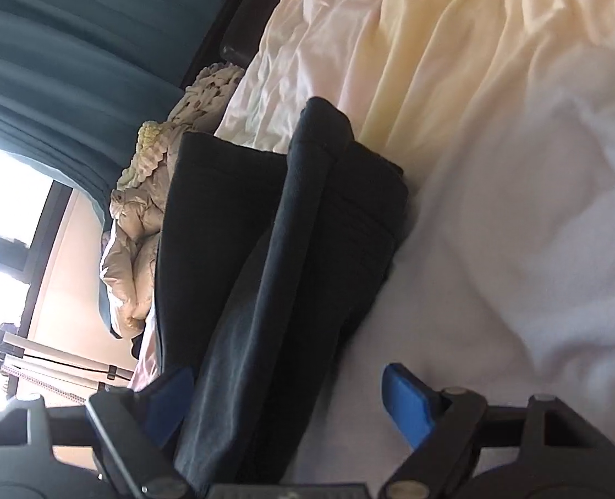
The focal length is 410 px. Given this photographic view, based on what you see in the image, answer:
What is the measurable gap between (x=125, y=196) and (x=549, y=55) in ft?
3.51

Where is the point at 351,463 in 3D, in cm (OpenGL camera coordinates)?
(2.0, -9.3, -16.3)

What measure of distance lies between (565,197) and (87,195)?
148.6 cm

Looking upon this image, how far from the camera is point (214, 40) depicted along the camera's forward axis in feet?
4.77

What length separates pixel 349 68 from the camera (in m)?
0.30

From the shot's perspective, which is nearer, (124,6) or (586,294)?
(586,294)

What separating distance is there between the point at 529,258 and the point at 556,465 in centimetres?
9.3

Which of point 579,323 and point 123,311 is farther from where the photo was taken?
point 123,311

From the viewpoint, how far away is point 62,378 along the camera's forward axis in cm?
120.2

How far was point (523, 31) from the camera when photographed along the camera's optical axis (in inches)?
6.79

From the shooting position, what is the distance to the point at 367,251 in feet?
0.59

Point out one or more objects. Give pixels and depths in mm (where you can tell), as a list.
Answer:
- pale yellow sheet (487, 30): 201 mm
- black trousers (273, 249)
- bed (570, 249): 119 mm

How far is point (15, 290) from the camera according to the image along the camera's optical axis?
147.2 cm

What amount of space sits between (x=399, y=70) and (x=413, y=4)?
0.222ft

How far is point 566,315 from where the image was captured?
113 mm

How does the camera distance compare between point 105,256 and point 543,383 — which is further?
point 105,256

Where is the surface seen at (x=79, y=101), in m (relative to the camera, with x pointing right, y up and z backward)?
(-0.827, 0.561, -1.276)

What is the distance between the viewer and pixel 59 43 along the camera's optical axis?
1187mm
